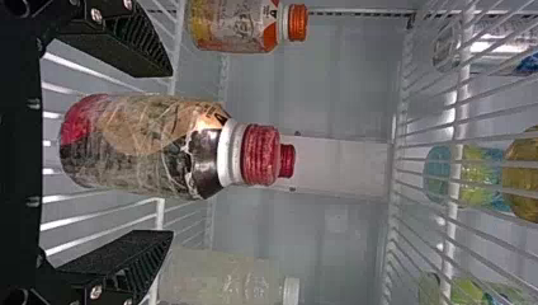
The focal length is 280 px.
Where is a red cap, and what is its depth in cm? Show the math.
Pixel: (264, 163)
Edge pixels: (267, 126), (267, 184)
Span in the image = 184 - 126 = 58 px
Actual span ~ 3.5 cm
Depth = focal length * actual span / span in the image = 280 * 3.5 / 58 = 16.9 cm
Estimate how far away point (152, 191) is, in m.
0.159
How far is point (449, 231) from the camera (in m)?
0.242
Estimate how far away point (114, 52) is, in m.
0.134
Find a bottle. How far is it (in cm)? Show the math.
Pixel: (159, 145)
Edge pixels: (172, 196), (182, 98)
Span in the image = sqrt((182 - 172)**2 + (196 - 98)**2) = 99 px
Actual span ~ 5.7 cm
Depth = focal length * actual span / span in the image = 280 * 5.7 / 99 = 16.1 cm
